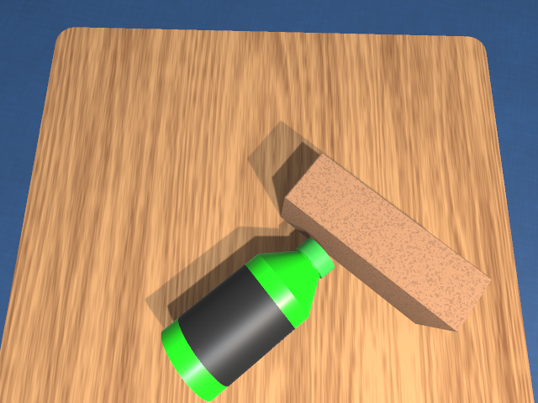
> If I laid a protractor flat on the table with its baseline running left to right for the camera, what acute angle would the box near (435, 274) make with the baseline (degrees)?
39
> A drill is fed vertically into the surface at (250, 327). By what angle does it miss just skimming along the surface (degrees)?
76
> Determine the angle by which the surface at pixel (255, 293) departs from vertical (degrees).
75
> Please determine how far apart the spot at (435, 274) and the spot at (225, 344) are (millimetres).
146
